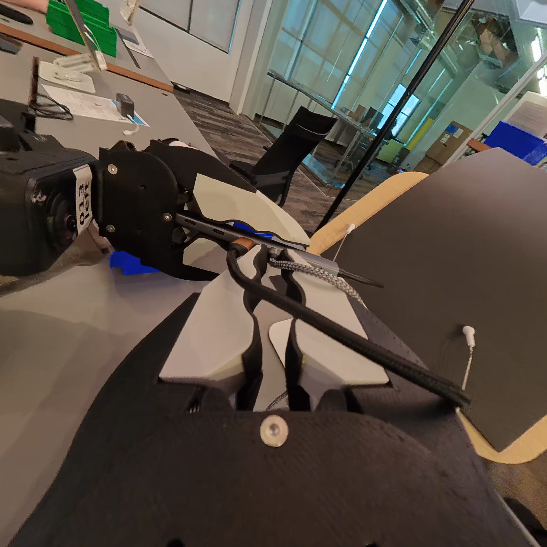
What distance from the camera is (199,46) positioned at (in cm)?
385.0

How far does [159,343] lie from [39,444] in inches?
11.42

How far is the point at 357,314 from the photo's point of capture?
8.6 centimetres

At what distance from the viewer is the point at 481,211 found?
32.8 centimetres

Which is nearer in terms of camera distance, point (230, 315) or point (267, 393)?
point (230, 315)

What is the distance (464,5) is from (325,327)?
192.6cm

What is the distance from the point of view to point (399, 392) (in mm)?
61

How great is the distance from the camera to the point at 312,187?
11.070ft

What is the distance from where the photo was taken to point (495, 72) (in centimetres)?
371.6

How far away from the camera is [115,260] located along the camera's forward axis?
0.354 m

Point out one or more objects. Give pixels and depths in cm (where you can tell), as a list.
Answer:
- copper plug [244,244]
- grey braided cable [313,273]
- hub [225,229]: 16.6 cm

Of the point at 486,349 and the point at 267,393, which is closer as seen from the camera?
the point at 486,349

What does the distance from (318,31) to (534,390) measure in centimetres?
642.8

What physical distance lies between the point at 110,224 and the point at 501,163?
0.576 meters

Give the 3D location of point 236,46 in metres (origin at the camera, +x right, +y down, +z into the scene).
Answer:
(-0.651, -4.043, 4.078)

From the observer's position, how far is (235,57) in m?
4.183

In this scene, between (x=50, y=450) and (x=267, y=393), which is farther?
(x=267, y=393)

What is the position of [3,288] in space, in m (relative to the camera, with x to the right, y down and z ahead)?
(-0.264, 0.014, 0.224)
